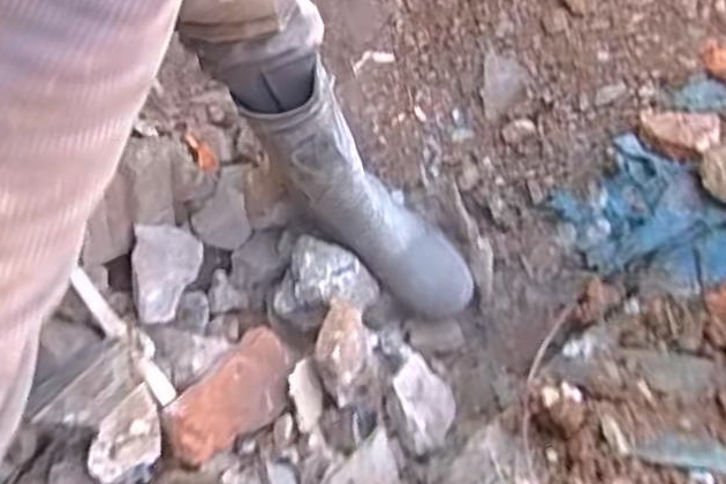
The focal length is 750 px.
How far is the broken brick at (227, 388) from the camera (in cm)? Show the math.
Edge pixels: (174, 457), (288, 349)
Physical span ~ 16.9 cm
Span in the image = sqrt((288 - 174)**2 + (457 - 349)**2) = 157 px
Distance = focal length * physical span / span in the image = 750 * 16.9 / 157 = 80.7 cm
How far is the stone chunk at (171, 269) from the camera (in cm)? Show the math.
Edge pixels: (164, 224), (164, 323)
Physical span ~ 12.2 cm
Span in the image = 323 - 224 = 99 px
Distance = focal length * physical span / span in the image = 750 * 12.2 / 99 = 92.4 cm
